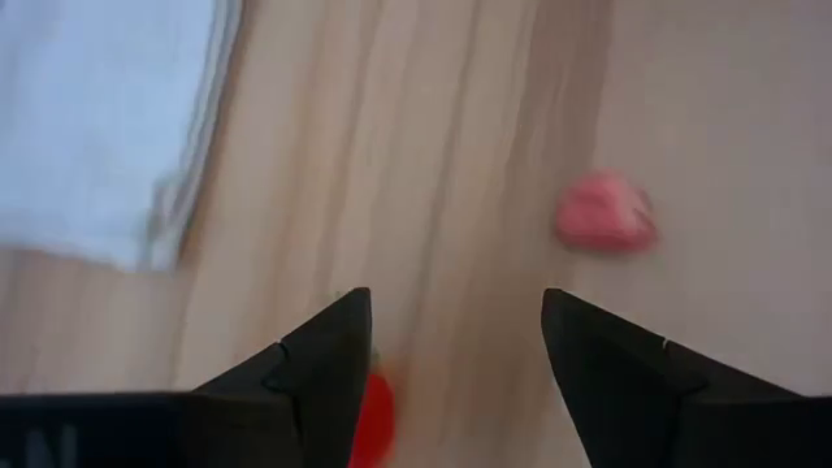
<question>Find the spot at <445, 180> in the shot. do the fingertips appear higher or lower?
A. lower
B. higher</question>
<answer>A.</answer>
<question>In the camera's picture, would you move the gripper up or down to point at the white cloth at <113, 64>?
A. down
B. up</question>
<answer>B.</answer>
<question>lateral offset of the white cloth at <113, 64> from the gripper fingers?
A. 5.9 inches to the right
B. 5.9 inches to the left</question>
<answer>B.</answer>
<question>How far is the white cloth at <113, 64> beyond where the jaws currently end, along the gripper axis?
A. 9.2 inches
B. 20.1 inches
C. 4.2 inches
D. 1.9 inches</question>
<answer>C.</answer>
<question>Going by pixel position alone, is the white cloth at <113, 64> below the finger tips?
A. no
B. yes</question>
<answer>A.</answer>
